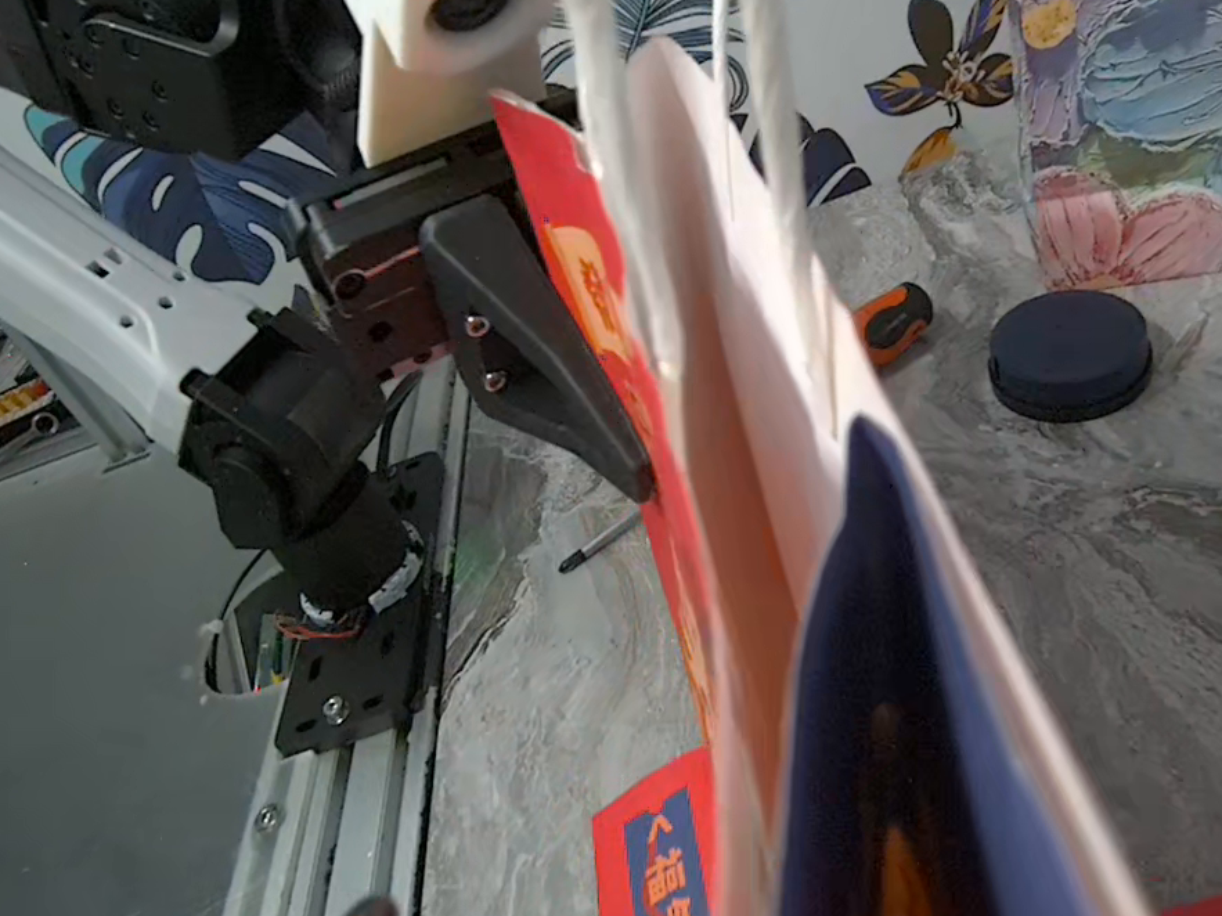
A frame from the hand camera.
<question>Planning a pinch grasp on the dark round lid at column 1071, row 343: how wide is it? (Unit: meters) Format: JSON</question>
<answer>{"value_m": 0.078}</answer>
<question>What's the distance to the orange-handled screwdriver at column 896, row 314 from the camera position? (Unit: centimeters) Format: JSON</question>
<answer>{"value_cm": 54.5}</answer>
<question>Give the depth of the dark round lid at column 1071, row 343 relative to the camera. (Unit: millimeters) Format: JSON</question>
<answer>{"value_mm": 484}</answer>
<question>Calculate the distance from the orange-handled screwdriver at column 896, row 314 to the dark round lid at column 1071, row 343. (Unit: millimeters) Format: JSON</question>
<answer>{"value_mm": 103}</answer>
